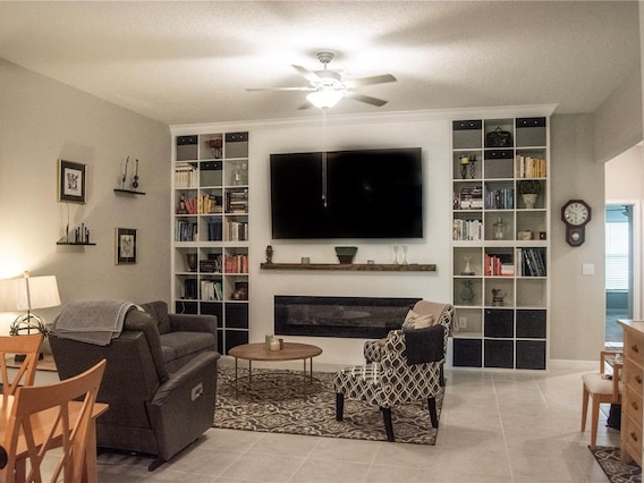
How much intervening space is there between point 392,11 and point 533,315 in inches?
152

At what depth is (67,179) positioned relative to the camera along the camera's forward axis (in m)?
4.98

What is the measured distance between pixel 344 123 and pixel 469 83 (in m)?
1.77

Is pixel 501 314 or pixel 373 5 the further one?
pixel 501 314

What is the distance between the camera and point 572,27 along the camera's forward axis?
372 centimetres

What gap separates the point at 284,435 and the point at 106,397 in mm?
1355

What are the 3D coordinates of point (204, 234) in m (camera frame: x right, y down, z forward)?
(-1.52, -0.10, 6.87)

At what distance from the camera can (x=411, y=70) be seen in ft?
15.3

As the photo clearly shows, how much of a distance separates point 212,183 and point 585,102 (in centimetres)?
447

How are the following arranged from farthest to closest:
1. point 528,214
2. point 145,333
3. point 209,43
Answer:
point 528,214 > point 209,43 > point 145,333

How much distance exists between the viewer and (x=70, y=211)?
5.05 m

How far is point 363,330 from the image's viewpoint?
6266 millimetres

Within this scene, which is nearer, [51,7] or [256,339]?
[51,7]

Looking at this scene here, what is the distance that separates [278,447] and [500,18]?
3328 millimetres

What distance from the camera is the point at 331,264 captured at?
20.9ft

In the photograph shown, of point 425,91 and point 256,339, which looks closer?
point 425,91

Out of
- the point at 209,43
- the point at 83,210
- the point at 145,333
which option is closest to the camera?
the point at 145,333

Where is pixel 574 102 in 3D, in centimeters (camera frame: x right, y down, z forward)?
(268, -147, 562)

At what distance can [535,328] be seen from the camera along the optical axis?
5.90m

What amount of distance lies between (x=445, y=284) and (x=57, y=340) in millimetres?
4178

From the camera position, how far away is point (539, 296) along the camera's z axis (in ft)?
20.2

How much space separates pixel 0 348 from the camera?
2.71 m

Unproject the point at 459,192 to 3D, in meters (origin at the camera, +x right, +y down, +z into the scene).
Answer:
(1.60, -0.57, 6.14)
